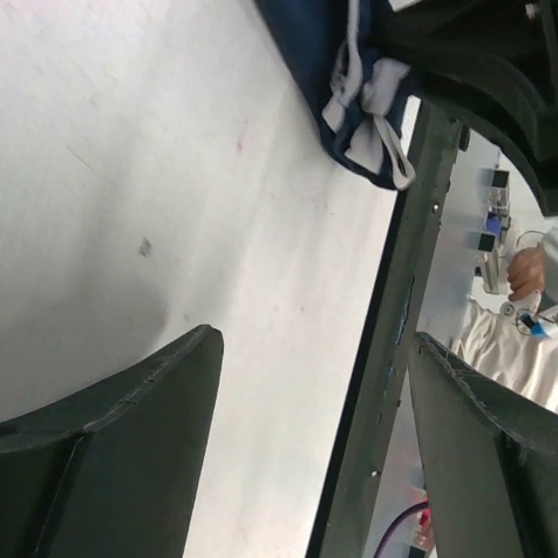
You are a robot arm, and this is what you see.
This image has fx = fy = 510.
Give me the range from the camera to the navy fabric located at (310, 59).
19.2 cm
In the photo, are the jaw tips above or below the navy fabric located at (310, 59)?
below
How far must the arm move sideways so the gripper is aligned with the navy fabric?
0.4 cm to the left
